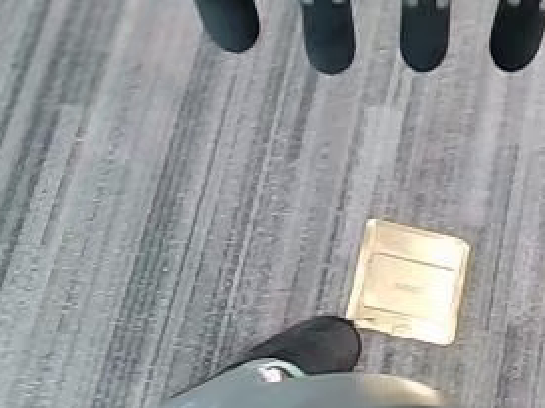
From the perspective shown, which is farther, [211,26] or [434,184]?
[434,184]

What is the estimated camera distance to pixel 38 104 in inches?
24.79

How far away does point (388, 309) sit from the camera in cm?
57.5

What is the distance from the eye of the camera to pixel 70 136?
2.043 ft

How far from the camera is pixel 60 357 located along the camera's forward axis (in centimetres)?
57.8

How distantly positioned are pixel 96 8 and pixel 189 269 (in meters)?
0.264

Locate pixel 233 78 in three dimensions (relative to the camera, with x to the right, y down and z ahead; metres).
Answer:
(-0.034, -0.120, 0.634)

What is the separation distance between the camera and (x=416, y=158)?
2.013 feet

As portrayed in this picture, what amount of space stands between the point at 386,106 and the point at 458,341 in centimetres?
24.5

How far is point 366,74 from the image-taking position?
635mm

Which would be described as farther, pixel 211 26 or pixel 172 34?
pixel 172 34

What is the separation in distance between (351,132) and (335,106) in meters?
0.030

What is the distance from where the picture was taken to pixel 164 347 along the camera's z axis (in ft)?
1.892

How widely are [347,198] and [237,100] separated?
0.141 meters

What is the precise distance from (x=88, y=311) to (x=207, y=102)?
0.221m

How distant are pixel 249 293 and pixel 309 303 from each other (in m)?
0.055

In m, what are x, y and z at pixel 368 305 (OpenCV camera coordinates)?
(0.090, 0.096, 0.577)

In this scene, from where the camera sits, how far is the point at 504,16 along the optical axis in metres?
0.159

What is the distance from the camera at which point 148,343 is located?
0.578 meters

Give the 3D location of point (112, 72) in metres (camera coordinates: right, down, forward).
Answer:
(-0.144, -0.120, 0.636)

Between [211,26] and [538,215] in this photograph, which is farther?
[538,215]
